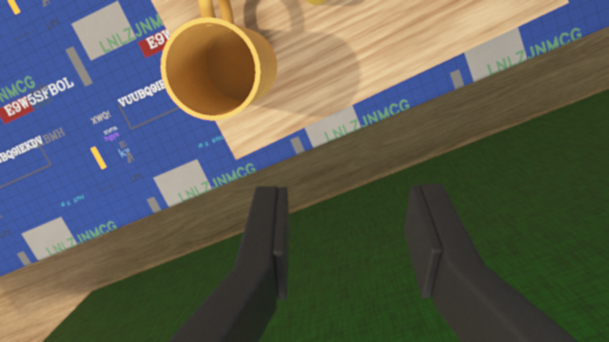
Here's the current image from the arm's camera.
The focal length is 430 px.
The along-axis distance from the fingertips to the mug works out to 29.8 centimetres.
Between point (x=10, y=3) and point (x=125, y=161), my fingertips are closest to point (x=125, y=161).
Along the gripper's pointing direction, point (x=74, y=155) lies ahead of the fingertips by 27.7 centimetres.
The left/right gap between the gripper fingers and the mug measures 9.3 centimetres to the left.
The left-right offset of point (x=74, y=155) with respect to the end effector is 24.4 centimetres to the left.
